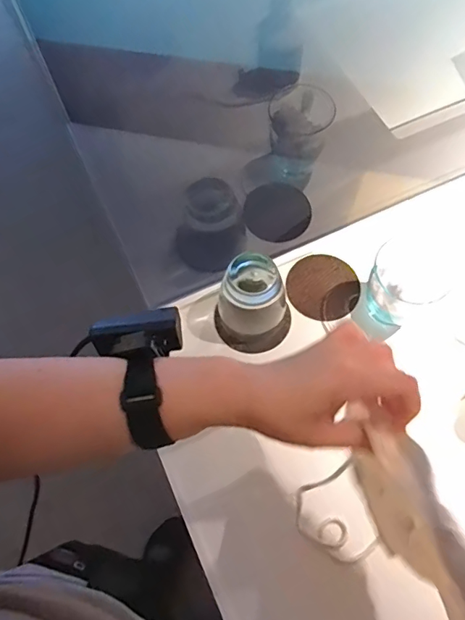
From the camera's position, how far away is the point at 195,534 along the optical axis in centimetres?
51.4

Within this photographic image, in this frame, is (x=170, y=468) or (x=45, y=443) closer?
(x=45, y=443)

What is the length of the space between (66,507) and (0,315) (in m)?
0.711

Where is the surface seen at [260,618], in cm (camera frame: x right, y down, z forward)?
(2.8, 31.4, 48.6)

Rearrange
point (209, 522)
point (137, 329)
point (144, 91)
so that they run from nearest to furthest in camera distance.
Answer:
point (137, 329) < point (209, 522) < point (144, 91)

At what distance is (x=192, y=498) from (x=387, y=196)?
0.450 meters

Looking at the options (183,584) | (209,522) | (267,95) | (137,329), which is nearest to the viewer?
(137,329)

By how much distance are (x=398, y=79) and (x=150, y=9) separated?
44.8 centimetres

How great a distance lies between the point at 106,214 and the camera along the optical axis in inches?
21.81

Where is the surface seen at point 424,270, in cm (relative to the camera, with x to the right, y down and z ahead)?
(25.3, -5.2, 63.0)

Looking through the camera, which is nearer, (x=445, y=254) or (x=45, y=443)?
(x=45, y=443)

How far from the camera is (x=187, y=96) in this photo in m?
0.725

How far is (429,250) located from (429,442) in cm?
25.9

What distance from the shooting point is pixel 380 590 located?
56.6 centimetres

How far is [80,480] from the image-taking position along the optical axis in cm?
114.2

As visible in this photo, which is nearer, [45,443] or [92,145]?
[45,443]

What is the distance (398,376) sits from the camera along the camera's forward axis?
31.9 centimetres

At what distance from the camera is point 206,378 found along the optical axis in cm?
34.3

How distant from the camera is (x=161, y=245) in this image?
2.043 feet

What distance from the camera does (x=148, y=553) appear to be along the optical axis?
1.155 meters

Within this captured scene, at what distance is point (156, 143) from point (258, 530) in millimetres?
432

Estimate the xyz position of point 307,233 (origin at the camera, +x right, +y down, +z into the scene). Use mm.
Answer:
(102, -104, 648)

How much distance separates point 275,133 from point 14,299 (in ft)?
1.338
